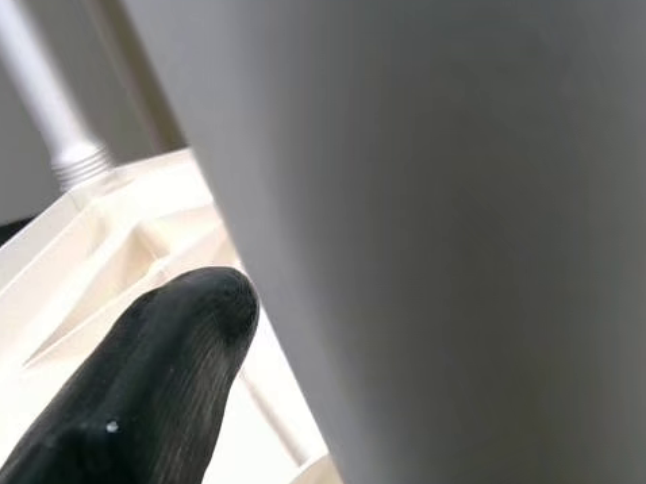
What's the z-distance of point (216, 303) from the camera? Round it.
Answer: I'd say 8 centimeters.
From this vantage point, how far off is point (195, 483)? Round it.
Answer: Roughly 8 centimeters from the viewpoint.
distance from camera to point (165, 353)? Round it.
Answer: I'd estimate 7 centimeters.
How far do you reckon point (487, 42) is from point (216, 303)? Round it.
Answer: I get 6 centimeters.
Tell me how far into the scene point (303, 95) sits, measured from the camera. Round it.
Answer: 5 centimeters.
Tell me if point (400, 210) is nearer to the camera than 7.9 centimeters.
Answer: Yes.
